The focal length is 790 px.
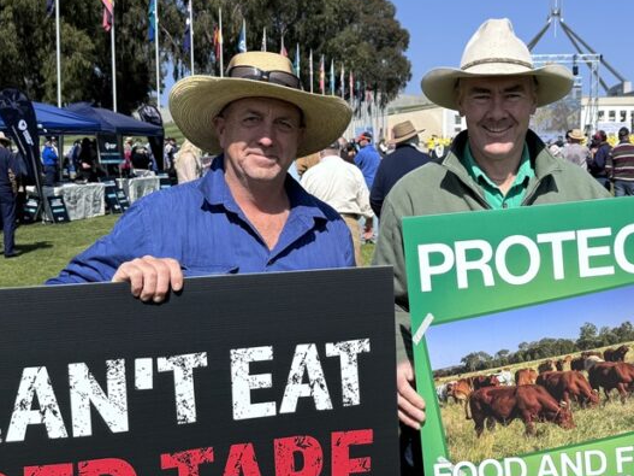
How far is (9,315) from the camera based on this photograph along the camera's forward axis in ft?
5.44

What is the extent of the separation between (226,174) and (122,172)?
23267 millimetres

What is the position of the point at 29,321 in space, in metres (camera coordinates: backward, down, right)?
(-1.67, 0.17, -0.57)

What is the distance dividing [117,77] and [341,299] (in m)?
34.5

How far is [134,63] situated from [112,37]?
244 inches

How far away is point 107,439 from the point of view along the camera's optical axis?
1723 mm

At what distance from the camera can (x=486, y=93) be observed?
220cm

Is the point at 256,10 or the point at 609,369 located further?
the point at 256,10

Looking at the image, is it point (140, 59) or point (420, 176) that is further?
point (140, 59)

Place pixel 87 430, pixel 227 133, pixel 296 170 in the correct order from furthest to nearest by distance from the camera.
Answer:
pixel 296 170
pixel 227 133
pixel 87 430

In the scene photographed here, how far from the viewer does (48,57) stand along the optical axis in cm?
2904

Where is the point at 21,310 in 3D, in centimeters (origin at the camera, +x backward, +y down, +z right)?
(-166, 15, -59)

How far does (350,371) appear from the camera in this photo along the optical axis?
180cm

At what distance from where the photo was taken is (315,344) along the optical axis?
1770 mm

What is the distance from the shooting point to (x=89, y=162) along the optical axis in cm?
2652

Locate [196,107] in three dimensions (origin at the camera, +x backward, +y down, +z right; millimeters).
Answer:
(-2244, -362, -329)

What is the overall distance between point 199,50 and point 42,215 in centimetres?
2230

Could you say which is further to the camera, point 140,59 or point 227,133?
point 140,59

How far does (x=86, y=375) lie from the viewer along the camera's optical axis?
5.58 feet

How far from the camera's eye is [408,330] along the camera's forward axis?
2.07 metres

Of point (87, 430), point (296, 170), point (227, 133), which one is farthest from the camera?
point (296, 170)

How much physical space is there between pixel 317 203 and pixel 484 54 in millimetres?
630

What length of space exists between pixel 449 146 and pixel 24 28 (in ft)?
95.8
